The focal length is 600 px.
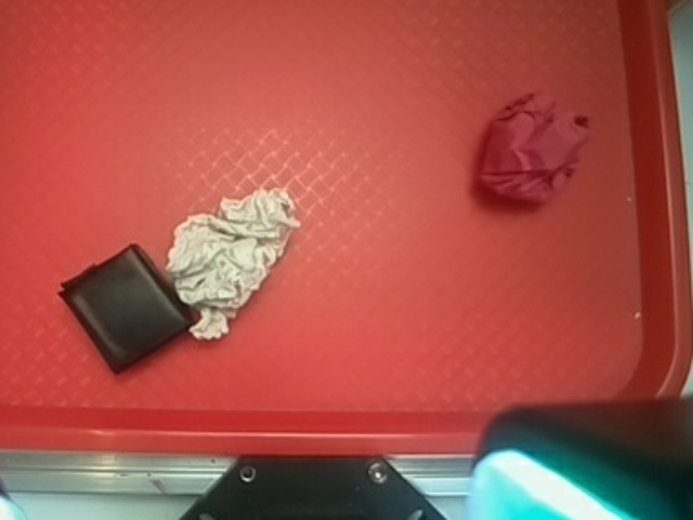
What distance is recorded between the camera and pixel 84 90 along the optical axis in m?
0.285

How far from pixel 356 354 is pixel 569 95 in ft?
0.565

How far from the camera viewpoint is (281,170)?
0.968ft

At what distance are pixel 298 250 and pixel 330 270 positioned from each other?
1.8 cm

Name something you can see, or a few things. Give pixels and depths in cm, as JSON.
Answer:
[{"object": "white paper wad", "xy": [232, 254], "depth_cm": 26.6}]

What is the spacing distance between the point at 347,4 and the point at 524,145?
11.5 cm

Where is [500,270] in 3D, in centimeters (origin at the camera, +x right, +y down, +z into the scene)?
(7.5, 0.5, 30.5)

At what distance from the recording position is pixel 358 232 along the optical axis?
297 mm

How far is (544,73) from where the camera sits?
32.3 centimetres

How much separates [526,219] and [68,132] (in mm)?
230

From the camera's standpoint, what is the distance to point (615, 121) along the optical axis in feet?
1.068

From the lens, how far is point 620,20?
333mm

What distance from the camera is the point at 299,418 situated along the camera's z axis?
27.6 centimetres

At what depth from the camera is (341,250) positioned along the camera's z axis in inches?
11.60

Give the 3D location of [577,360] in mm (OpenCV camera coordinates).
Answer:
(112, 49, 305)
